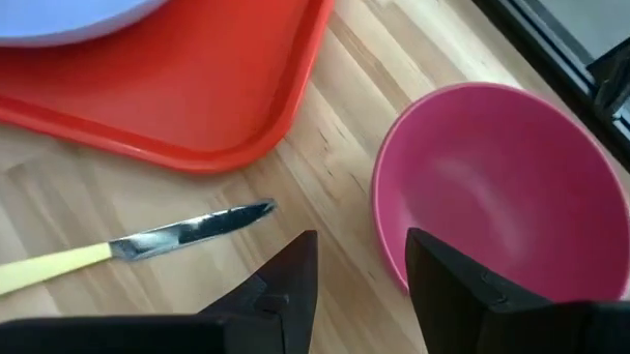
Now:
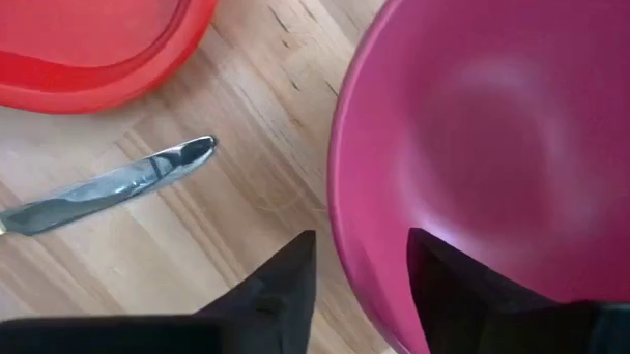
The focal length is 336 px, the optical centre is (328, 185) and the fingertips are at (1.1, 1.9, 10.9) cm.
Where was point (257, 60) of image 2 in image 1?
[307, 156]
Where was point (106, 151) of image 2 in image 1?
[199, 204]
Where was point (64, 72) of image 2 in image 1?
[187, 152]
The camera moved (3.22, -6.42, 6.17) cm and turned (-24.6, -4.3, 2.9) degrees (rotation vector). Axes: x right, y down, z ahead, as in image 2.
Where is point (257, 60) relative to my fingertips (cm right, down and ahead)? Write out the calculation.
Match in image 1: (307, 156)
Lens distortion: small
Without the rotation = (307, 156) rotated by (24.6, 4.3, -2.9) degrees = (326, -4)
Parallax in x = 326 - 257 = 69 px
Pixels from centre = 326 - 328 = -2 px
Depth = (focal length * move right - pixels from centre * move ahead) / parallax = (336 * 3.22 - (-2) * 6.17) / 69 = (1081.92 - (-12.34)) / 69 = 1094.26 / 69 = 15.9 cm
Right of the camera = (x - centre x) * depth / focal length = (257 - 328) * 15.9 / 336 = -3.4 cm
Down from the camera = (y - centre y) * depth / focal length = (60 - 185) * 15.9 / 336 = -5.9 cm
From the fingertips = (right, down, depth) - fingertips = (-3.4, -5.9, 15.9) - (1.1, 1.9, 10.9) = (-4.5, -7.8, 5.0) cm
Between the fingers? no
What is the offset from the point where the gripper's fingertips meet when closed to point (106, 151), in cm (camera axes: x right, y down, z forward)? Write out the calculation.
Match in image 1: (199, 204)
Lens distortion: small
Without the rotation = (199, 204) rotated by (24.6, 4.3, -2.9) degrees = (217, 62)
Parallax in x = 217 - 106 = 111 px
Pixels from centre = 217 - 328 = -111 px
Depth = (focal length * move right - pixels from centre * move ahead) / parallax = (336 * 3.22 - (-111) * 6.17) / 111 = (1081.92 - (-684.87)) / 111 = 1766.79 / 111 = 15.9 cm
Right of the camera ~ -10.7 cm
Down from the camera ~ -1.6 cm
From the fingertips = (right, down, depth) - fingertips = (-10.7, -1.6, 15.9) - (1.1, 1.9, 10.9) = (-11.8, -3.5, 5.0) cm
Between the fingers? no
